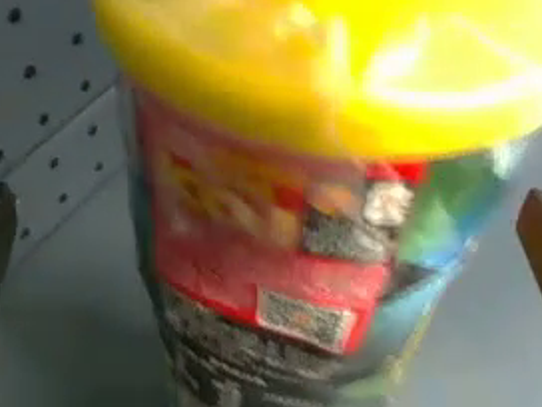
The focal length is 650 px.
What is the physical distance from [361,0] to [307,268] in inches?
1.35

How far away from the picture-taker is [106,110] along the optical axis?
0.32m

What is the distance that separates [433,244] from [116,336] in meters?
0.22

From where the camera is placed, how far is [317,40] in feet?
0.23

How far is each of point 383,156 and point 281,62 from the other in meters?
0.01

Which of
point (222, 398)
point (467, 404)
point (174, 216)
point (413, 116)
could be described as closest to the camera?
point (413, 116)

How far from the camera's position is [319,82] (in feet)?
0.22

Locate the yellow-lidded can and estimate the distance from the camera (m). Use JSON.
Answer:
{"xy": [353, 210], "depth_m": 0.079}

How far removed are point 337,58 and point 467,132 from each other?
1.5 cm

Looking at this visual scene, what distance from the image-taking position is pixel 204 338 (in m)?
0.11

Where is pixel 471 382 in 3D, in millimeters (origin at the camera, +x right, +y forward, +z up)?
(82, 277, -74)

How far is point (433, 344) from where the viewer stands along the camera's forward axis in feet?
0.94

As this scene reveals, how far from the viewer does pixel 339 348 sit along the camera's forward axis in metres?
0.11

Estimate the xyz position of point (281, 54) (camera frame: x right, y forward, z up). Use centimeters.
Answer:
(0.1, 6.9, 1.5)

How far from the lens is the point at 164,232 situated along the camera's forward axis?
0.10 meters

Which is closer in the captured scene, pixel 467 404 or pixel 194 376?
pixel 194 376

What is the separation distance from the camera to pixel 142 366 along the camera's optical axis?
0.27 m

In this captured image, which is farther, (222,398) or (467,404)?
(467,404)
